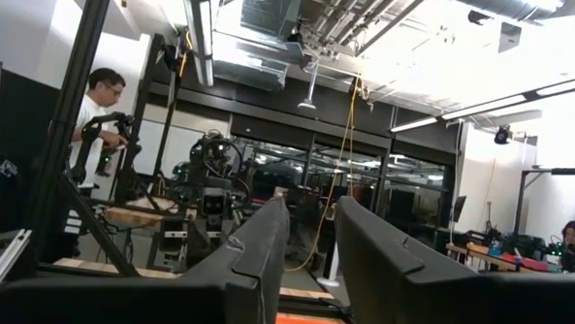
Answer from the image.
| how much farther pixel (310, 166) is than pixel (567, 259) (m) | 1.7 |
